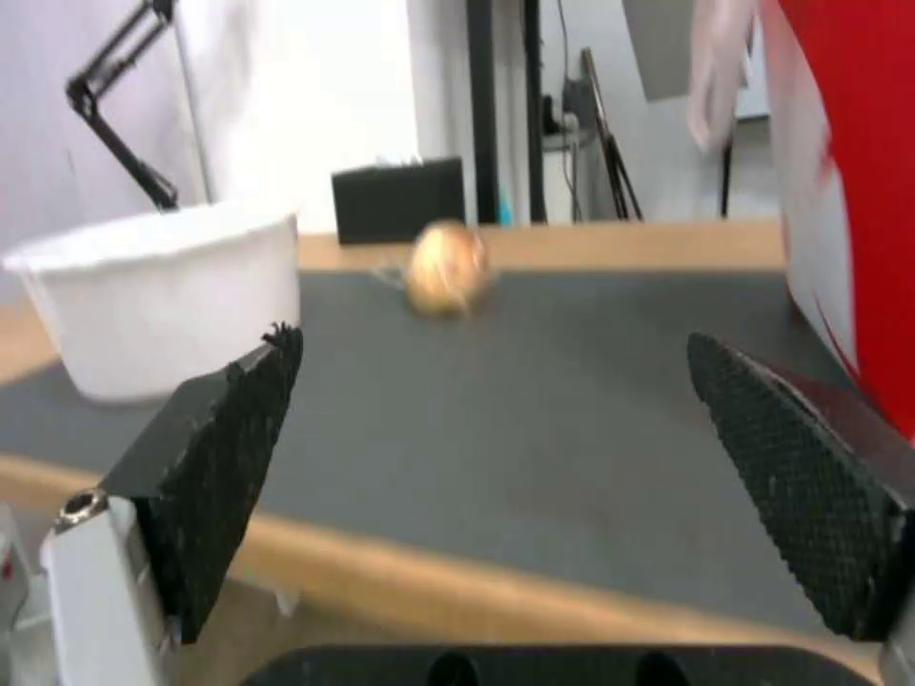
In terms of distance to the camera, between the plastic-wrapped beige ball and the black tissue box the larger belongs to the black tissue box.
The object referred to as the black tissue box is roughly 22 cm long.
